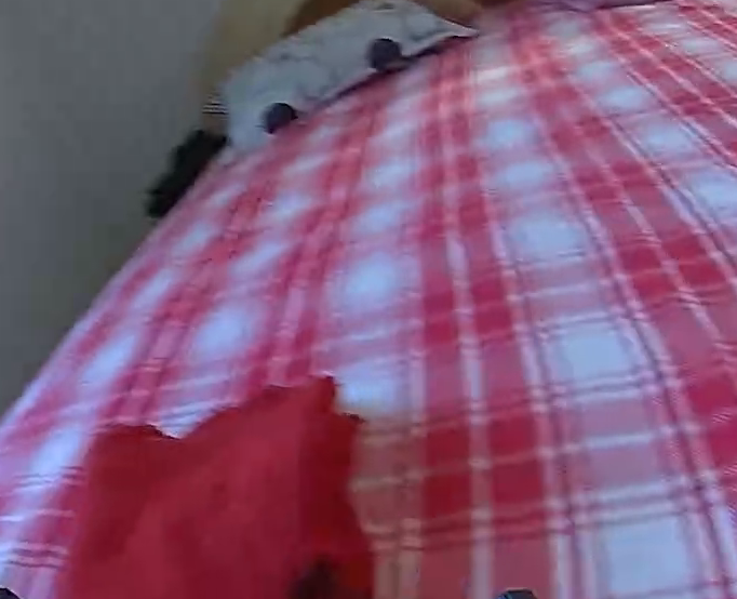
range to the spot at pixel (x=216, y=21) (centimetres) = 185
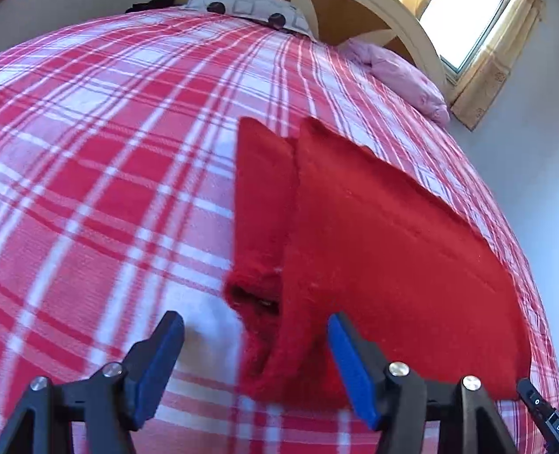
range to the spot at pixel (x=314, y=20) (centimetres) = 123
